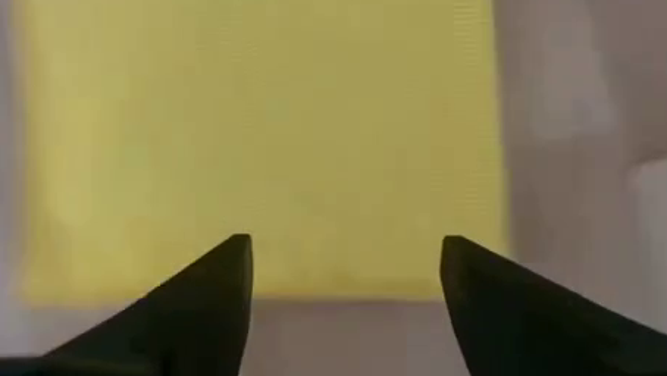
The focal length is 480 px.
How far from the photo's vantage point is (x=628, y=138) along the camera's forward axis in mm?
169

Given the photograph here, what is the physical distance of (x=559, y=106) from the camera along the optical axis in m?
0.172

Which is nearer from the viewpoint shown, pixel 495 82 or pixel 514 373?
pixel 514 373

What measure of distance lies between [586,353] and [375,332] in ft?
0.437

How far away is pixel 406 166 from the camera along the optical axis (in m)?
0.183

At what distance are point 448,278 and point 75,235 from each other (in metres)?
0.176

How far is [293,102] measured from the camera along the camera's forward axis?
0.189 metres

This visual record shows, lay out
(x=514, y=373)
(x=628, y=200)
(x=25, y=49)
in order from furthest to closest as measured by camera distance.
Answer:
(x=25, y=49)
(x=628, y=200)
(x=514, y=373)

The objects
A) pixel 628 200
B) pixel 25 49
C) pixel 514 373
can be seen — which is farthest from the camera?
pixel 25 49

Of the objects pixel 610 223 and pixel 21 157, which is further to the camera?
pixel 21 157

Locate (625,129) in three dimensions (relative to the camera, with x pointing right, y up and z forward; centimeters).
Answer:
(10.1, 2.0, 16.9)

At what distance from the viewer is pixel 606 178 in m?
0.172

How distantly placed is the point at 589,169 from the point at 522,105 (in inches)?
1.28

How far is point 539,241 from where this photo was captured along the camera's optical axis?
0.177 m

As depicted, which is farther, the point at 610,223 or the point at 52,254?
the point at 52,254

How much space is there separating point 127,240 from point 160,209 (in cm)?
2.2

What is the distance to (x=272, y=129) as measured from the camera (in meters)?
0.191

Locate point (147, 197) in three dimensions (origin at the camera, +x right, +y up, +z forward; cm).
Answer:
(-8.1, -0.4, 20.3)

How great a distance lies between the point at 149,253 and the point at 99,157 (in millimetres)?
48

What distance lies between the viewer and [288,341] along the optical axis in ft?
0.649

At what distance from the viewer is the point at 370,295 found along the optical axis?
0.621ft

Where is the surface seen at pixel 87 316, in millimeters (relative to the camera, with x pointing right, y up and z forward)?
(-113, -59, 214)
